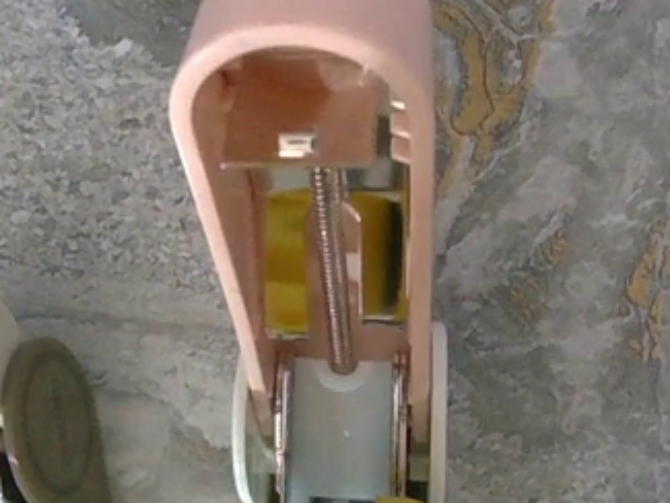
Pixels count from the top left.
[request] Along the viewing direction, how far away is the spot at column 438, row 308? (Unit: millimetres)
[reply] 125mm.
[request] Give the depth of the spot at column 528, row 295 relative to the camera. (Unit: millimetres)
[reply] Depth: 124mm.
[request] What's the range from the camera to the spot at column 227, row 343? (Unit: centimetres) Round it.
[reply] 13cm or so.
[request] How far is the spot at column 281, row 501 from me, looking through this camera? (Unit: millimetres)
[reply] Maybe 105mm.
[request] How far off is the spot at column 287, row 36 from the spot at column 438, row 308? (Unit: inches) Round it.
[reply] Looks like 3in.
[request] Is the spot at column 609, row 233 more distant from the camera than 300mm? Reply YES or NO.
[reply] NO
